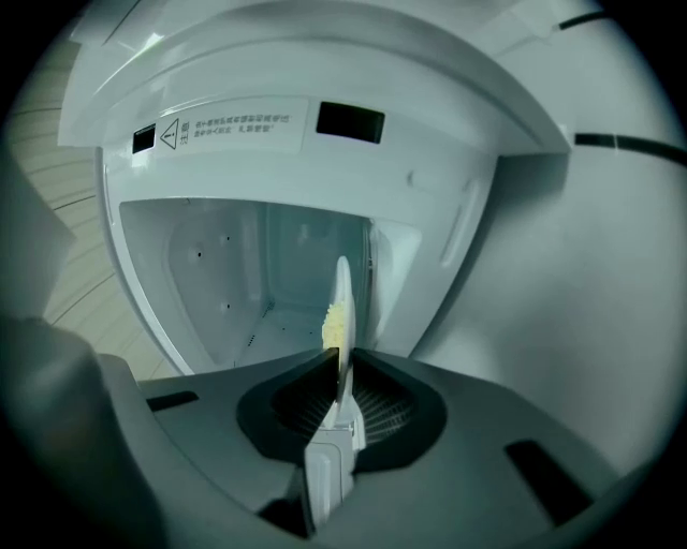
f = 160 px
Need depth of the surface at [213, 286] from the camera. Answer: It's about 19.1 centimetres away.
Distance between the surface at [464, 280] and the surface at [422, 260] please Answer: I get 4.4 centimetres.
How much distance separates the camera from the surface at [276, 299]? Answer: I'd say 39.3 centimetres.
